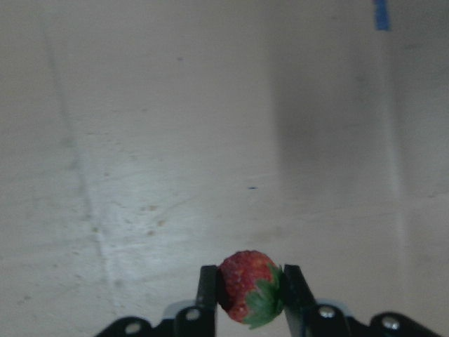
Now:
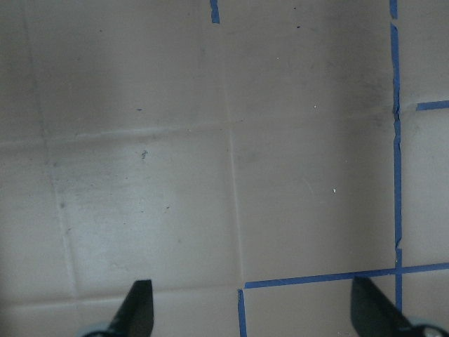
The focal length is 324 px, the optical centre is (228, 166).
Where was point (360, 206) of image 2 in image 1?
out of view
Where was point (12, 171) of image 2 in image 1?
[48, 297]
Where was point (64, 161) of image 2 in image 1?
[130, 278]
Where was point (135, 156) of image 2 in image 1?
hidden
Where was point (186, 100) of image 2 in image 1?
[334, 167]
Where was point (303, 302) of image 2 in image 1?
out of view
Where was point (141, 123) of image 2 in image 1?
[256, 209]
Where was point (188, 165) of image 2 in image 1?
[336, 274]
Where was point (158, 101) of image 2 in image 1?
[284, 172]
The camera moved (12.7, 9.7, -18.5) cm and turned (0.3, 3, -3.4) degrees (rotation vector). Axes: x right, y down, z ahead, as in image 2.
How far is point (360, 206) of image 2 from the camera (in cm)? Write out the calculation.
Same point in image 1: out of view, so can't triangulate
Depth: about 46.9 cm
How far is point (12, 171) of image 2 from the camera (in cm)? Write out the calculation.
Same point in image 1: (48, 297)
Lens distortion: small
Corrected for the turn = (48, 297) rotated by (-0.3, -3, 3.4) degrees = (17, 291)
Shift in y = 291 - 171 = 120 px
Pixels from centre = 291 - 166 = 125 px
Depth = (focal length * move down - pixels from centre * move ahead) / shift = (324 * 9.7 - 125 * (-18.5)) / 120 = (3142.8 - (-2312.5)) / 120 = 5455.3 / 120 = 45.5 cm
